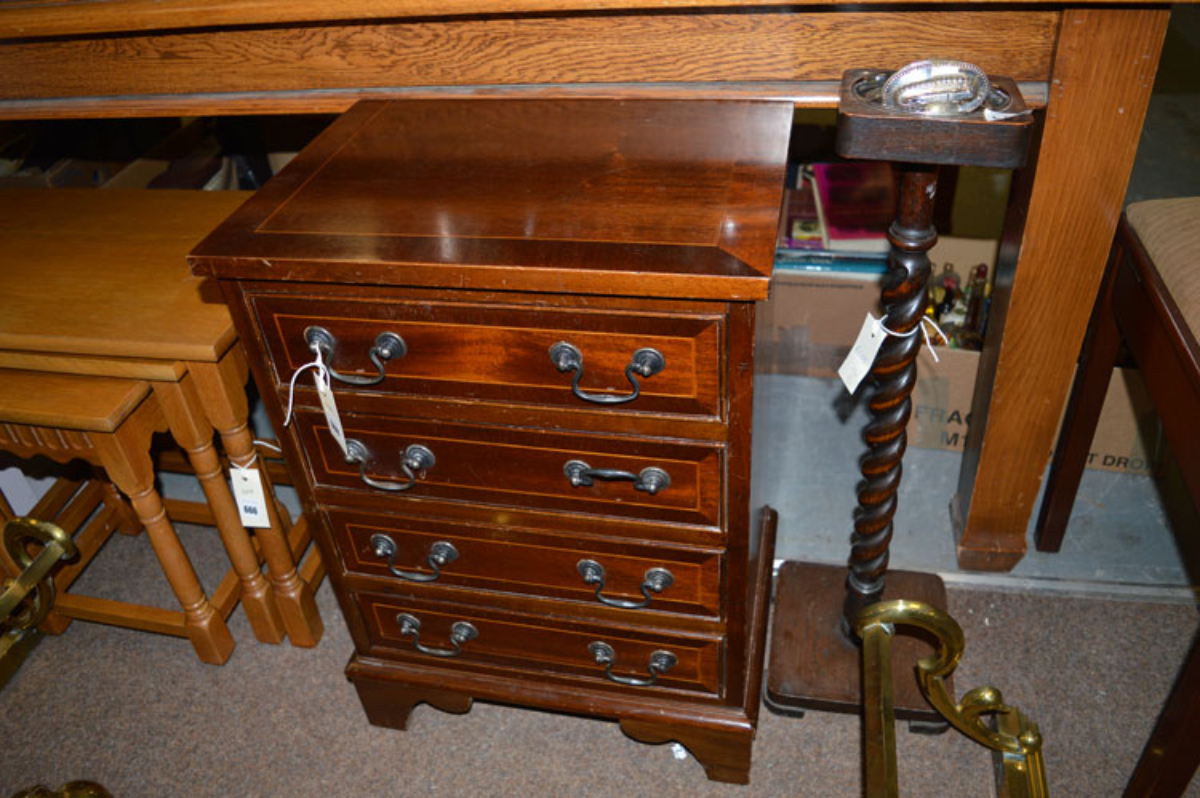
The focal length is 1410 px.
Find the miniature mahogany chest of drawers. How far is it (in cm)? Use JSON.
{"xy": [527, 397], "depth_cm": 132.7}
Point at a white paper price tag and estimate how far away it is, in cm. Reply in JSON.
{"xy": [863, 354], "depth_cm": 140.0}
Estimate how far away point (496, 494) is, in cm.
143.0
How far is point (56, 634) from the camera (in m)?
1.915
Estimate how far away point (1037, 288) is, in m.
1.579
